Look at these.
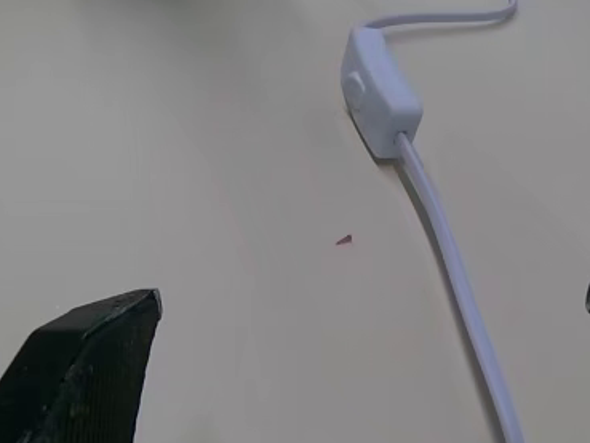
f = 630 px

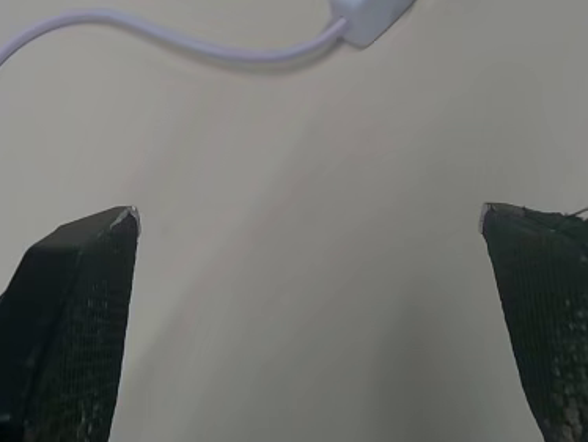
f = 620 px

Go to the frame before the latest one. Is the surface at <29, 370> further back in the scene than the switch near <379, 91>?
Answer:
no
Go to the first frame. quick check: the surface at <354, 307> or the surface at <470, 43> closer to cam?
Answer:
the surface at <354, 307>
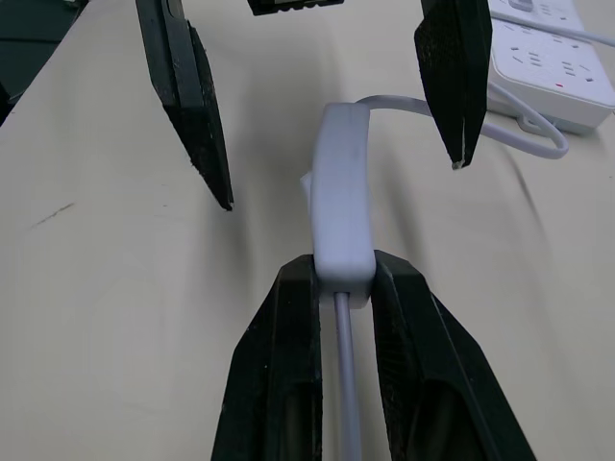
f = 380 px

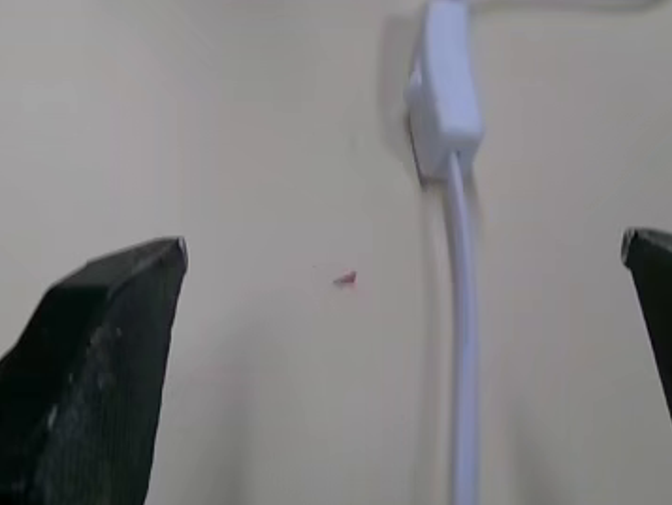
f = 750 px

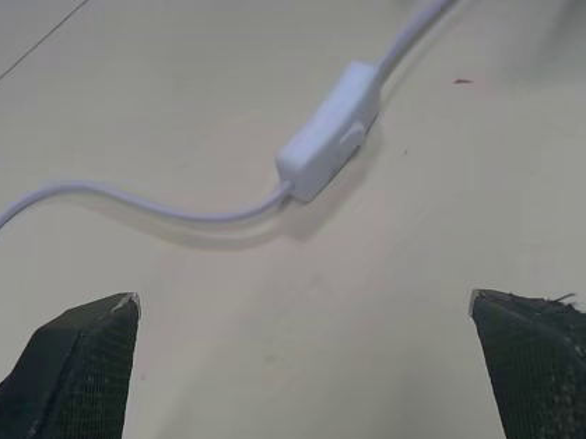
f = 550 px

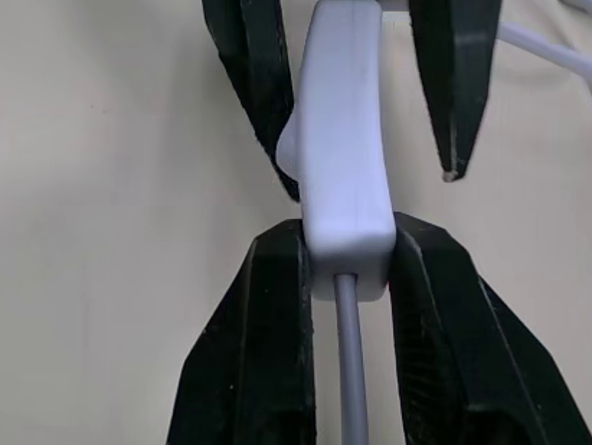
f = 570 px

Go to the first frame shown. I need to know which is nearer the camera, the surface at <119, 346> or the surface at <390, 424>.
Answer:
the surface at <119, 346>
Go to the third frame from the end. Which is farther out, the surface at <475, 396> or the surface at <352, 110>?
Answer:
the surface at <352, 110>
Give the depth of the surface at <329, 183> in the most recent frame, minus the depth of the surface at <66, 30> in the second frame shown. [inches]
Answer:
-5.8 inches
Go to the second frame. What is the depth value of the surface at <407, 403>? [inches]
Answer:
5.6 inches
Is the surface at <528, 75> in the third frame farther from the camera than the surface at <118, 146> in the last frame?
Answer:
yes
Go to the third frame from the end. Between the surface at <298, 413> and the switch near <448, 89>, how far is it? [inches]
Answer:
3.8 inches
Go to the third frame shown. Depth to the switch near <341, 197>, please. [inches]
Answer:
3.6 inches
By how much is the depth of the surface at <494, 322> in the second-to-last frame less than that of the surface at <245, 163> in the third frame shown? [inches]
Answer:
4.1 inches
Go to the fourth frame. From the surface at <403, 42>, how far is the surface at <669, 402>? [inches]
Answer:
7.1 inches
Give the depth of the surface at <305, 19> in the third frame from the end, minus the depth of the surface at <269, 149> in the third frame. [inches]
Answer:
1.6 inches
